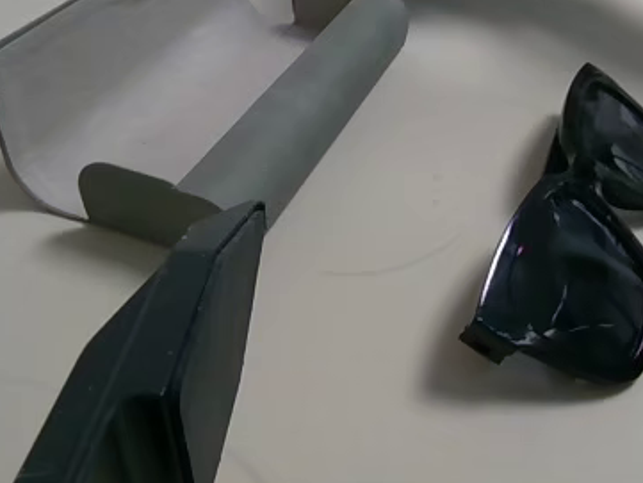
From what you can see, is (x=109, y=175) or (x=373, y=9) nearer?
(x=109, y=175)

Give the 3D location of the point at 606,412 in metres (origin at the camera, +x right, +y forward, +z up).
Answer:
(0.077, 0.184, -0.046)

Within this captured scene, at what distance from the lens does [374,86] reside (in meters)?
0.30

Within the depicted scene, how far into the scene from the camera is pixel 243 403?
19.1cm

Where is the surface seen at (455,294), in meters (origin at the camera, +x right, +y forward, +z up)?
(0.042, 0.216, -0.017)

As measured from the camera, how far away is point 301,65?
10.34 inches

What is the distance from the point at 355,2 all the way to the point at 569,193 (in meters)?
0.13

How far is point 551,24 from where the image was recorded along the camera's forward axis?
1.120 feet

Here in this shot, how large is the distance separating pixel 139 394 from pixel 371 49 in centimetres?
23.0

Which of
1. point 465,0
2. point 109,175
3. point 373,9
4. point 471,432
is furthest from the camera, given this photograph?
point 465,0

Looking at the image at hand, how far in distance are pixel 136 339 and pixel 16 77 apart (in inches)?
6.62

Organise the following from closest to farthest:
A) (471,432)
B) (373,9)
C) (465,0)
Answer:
(471,432) < (373,9) < (465,0)

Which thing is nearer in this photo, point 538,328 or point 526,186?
point 538,328

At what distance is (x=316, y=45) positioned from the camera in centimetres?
27.2

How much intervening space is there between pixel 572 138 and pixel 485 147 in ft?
0.13

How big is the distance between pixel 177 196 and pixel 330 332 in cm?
6.1

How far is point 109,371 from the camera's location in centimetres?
8.5

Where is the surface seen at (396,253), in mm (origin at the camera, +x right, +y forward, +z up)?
(25, 229, -4)

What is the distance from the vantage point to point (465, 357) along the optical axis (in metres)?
0.20

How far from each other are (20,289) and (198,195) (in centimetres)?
6.1

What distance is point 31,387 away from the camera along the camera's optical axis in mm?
197

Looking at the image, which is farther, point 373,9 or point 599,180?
point 373,9

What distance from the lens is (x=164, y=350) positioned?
0.286ft
